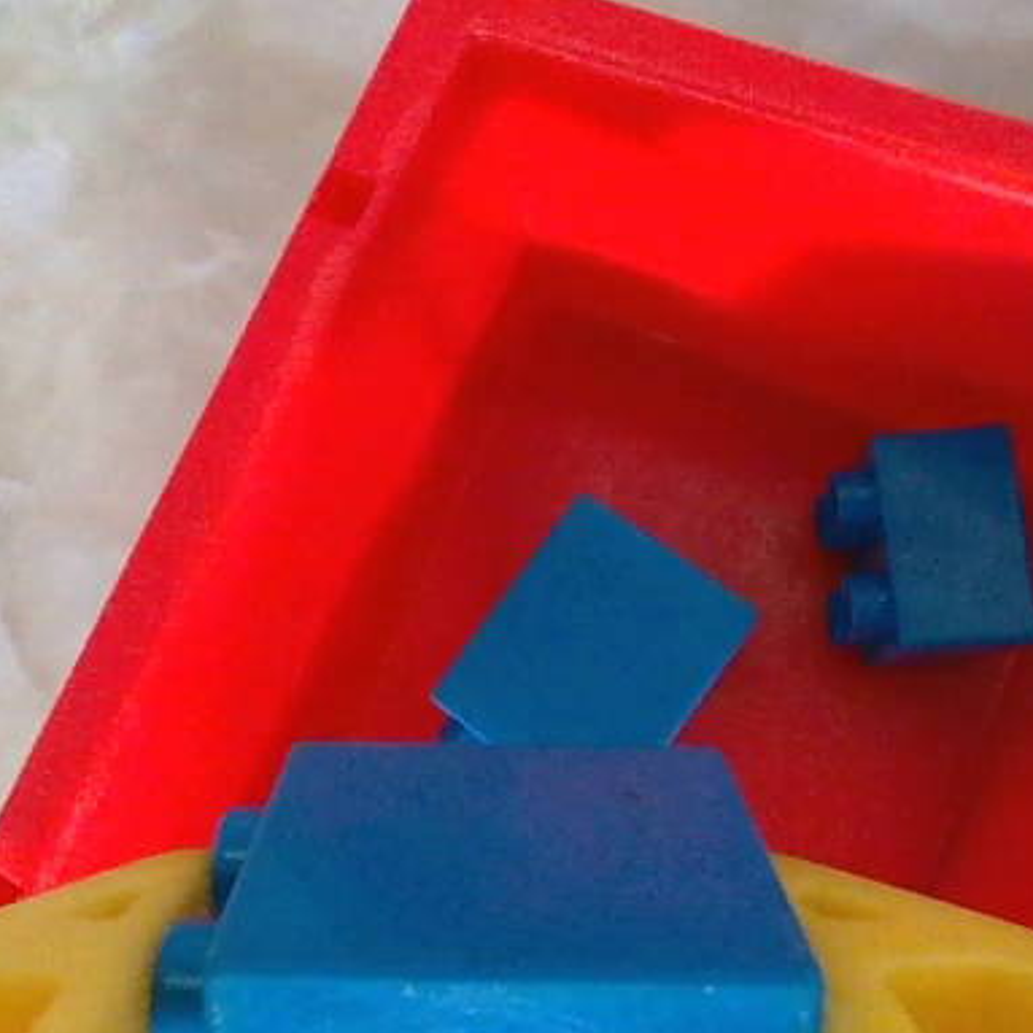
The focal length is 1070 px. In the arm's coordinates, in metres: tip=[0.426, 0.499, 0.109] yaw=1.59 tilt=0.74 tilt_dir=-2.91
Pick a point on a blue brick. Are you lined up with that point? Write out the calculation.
Blue brick: pixel (505, 912)
Spot straight below the gripper: (471, 905)
Gap right in the image ≈ 0.007 m
Gap up in the image ≈ 0.002 m
Image right, in the arm's axes = (cos(yaw), sin(yaw)) = (cos(1.59), sin(1.59)) = (-0.019, 1.000)
Image up, in the arm's axes = (-sin(yaw), cos(yaw)) = (-1.000, -0.019)
Move = gap right × image right + gap up × image up = 0.007 × (-0.019, 1.000) + 0.002 × (-1.000, -0.019) = (-0.002, 0.007) m
Target = tip + move = (0.426, 0.499) + (-0.002, 0.007) = (0.424, 0.506) m
Distance to move = √((-0.002)² + 0.007²) = 0.007 m
Lined up (within 0.02 m)? 0.007 < 0.02, so yes
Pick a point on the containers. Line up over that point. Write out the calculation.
Containers: pixel (209, 524)
Spot straight below the gripper: (471, 905)
Gap right in the image ≈ -0.032 m
Gap up in the image ≈ 0.039 m
Image right, in the arm's axes = (cos(yaw), sin(yaw)) = (cos(1.59), sin(1.59)) = (-0.019, 1.000)
Image up, in the arm's axes = (-sin(yaw), cos(yaw)) = (-1.000, -0.019)
Move = gap right × image right + gap up × image up = -0.032 × (-0.019, 1.000) + 0.039 × (-1.000, -0.019) = (-0.038, -0.033) m
Target = tip + move = (0.426, 0.499) + (-0.038, -0.033) = (0.388, 0.466) m
Distance to move = √((-0.038)² + (-0.033)²) = 0.050 m
Lined up before the move (within 0.02 m)? 0.050 ≥ 0.02, so no
